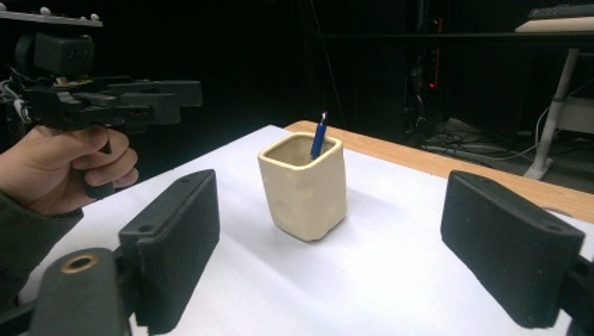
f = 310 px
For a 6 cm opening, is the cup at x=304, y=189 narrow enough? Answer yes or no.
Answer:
No
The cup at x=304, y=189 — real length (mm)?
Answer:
137
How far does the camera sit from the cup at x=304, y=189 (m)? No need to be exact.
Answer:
0.33
